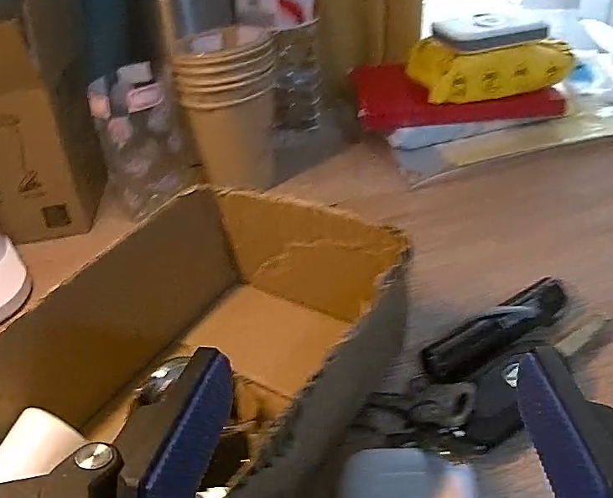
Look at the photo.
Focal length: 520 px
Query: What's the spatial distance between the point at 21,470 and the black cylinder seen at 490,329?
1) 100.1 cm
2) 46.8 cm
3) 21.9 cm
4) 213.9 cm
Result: 3
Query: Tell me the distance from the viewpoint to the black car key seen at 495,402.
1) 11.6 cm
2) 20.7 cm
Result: 2
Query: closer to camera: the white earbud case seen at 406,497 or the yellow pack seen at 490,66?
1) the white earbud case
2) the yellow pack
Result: 1
